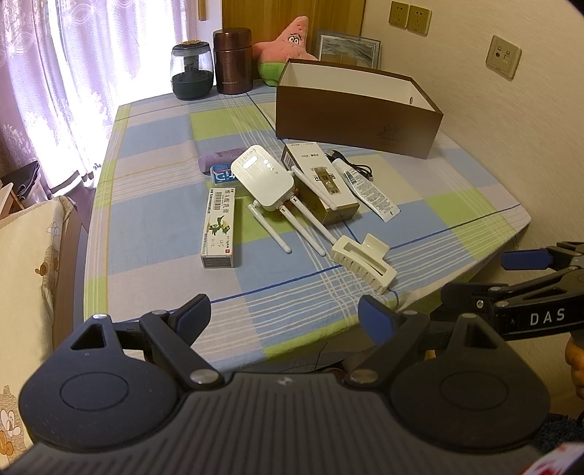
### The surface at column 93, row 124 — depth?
129.0 centimetres

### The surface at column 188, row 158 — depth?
48.4 centimetres

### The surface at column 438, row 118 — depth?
45.2 centimetres

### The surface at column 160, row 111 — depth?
62.2 centimetres

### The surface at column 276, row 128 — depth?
52.9 centimetres

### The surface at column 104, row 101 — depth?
124.9 centimetres

